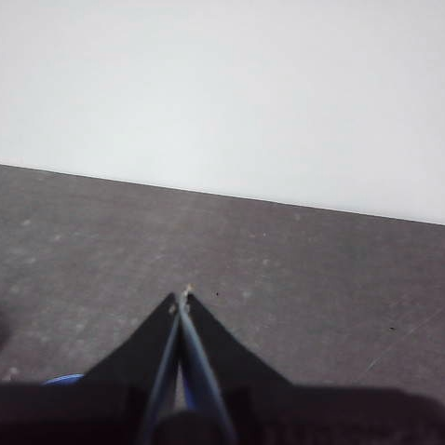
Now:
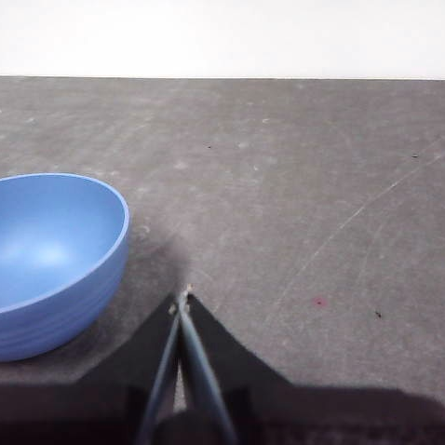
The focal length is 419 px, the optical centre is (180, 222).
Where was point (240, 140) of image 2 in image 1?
[244, 287]
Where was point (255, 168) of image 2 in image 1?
[256, 329]
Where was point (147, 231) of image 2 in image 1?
hidden
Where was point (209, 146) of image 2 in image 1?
[217, 293]
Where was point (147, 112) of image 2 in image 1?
[162, 237]
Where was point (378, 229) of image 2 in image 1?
hidden
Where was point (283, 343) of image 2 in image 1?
out of view
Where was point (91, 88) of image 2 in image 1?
[110, 197]
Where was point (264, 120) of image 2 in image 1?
[265, 261]
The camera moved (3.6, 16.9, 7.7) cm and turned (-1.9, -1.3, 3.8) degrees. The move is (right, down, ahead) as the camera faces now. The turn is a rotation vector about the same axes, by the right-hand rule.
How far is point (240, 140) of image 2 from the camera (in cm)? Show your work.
In image 1: (244, 287)
Lens distortion: small
Without the rotation = (244, 287) rotated by (1.9, 1.3, -3.8) degrees = (257, 268)
Shift in y = 268 - 140 = 128 px
Pixels from centre = 268 - 222 = 46 px
Depth = (focal length * move down - pixels from centre * move ahead) / shift = (419 * 16.9 - 46 * 7.7) / 128 = (7081.1 - 354.2) / 128 = 6726.9 / 128 = 52.6 cm
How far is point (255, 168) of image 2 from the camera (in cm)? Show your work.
In image 1: (256, 329)
Lens distortion: small
Without the rotation = (256, 329) rotated by (1.9, 1.3, -3.8) degrees = (272, 309)
Shift in y = 309 - 168 = 141 px
Pixels from centre = 309 - 222 = 87 px
Depth = (focal length * move down - pixels from centre * move ahead) / shift = (419 * 16.9 - 87 * 7.7) / 141 = (7081.1 - 669.9) / 141 = 6411.2 / 141 = 45.5 cm
